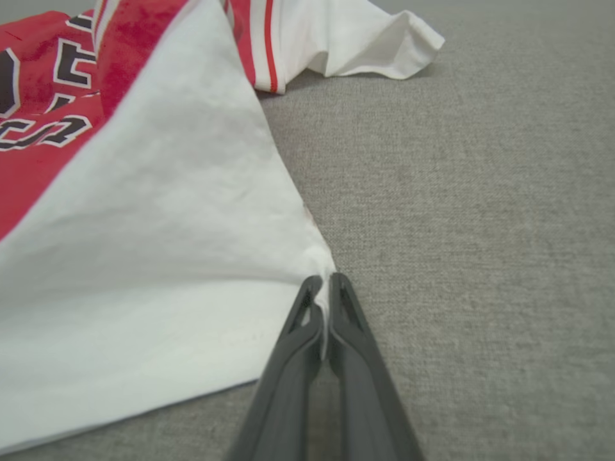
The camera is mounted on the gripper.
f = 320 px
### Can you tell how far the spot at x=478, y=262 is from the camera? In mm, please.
94

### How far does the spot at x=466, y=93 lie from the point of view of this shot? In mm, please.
149

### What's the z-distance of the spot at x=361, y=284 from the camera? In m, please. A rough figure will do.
0.09

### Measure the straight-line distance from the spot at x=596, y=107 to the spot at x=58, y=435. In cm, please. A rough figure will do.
23

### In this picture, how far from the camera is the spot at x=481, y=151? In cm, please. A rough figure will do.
12

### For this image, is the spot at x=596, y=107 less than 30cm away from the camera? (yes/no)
Yes.

